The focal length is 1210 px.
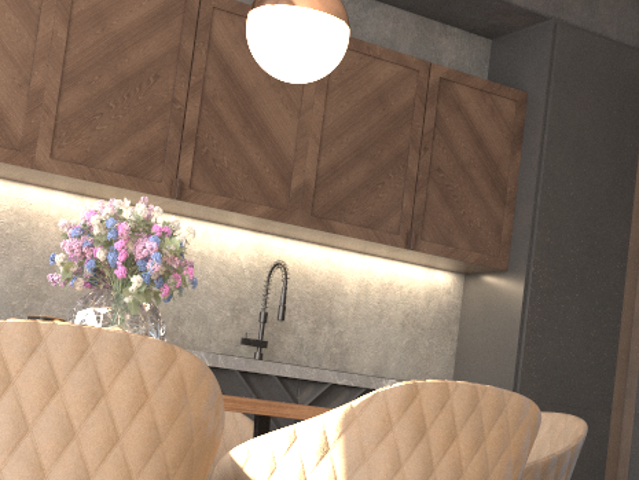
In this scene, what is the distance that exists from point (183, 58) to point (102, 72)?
35 centimetres

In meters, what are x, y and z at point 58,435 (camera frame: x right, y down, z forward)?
(-0.36, 0.27, 1.70)

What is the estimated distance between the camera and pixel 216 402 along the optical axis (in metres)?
1.83

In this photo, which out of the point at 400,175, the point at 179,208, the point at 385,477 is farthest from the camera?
the point at 400,175

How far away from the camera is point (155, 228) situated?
8.35ft

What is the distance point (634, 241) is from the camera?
19.4 feet

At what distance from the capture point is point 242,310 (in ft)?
17.8

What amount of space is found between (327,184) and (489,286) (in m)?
1.05

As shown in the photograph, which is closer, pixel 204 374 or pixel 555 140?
pixel 204 374

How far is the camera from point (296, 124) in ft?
17.2

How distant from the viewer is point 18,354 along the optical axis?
66.0 inches

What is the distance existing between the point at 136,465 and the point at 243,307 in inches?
145

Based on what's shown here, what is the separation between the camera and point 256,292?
546 centimetres

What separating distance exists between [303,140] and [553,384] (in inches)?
64.5

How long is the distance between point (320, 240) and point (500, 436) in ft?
11.4

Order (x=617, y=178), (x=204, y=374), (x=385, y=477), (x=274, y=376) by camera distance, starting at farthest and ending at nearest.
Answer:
(x=617, y=178) → (x=274, y=376) → (x=385, y=477) → (x=204, y=374)

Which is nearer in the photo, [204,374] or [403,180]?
[204,374]

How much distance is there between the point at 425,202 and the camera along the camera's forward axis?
5.52m

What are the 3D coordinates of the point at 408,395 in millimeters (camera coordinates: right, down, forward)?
(145, 252, 1950)

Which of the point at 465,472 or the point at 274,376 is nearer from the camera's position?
the point at 465,472

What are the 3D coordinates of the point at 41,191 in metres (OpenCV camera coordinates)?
(-1.12, -0.19, 5.04)

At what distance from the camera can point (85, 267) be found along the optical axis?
2.62m

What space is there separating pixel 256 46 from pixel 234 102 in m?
2.29
